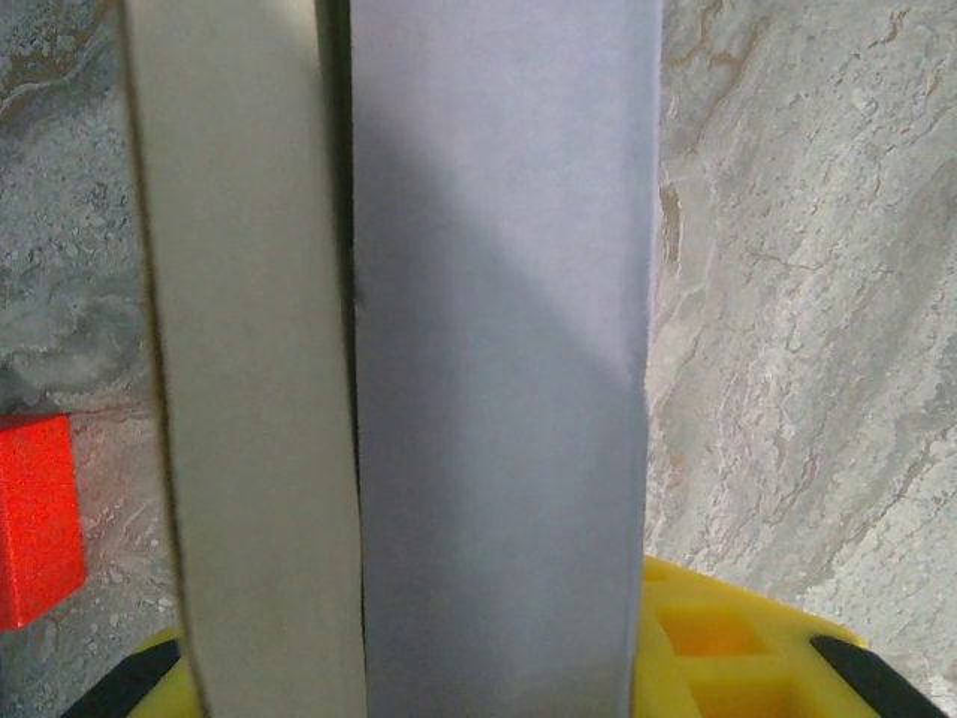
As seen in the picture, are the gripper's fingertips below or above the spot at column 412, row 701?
above

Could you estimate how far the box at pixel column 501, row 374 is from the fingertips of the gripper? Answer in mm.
50

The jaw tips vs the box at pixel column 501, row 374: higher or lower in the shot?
lower

